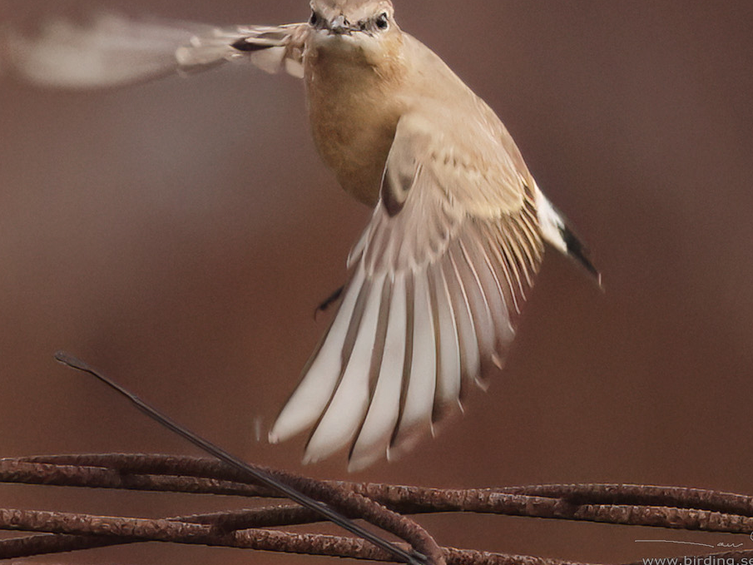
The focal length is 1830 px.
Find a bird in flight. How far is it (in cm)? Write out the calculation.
Pixel: (392, 168)
Opposite edges: (187, 23), (497, 367)
Size in pixels = √((497 − 187)² + (367 − 23)²) = 463 px
True size ≈ 12.2 cm
Distance from the camera = focal length × true size ÷ size in pixels = 1830 × 12.2 ÷ 463 = 48.2 cm
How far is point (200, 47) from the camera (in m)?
0.560
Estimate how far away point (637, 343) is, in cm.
62.7
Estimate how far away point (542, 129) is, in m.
0.634
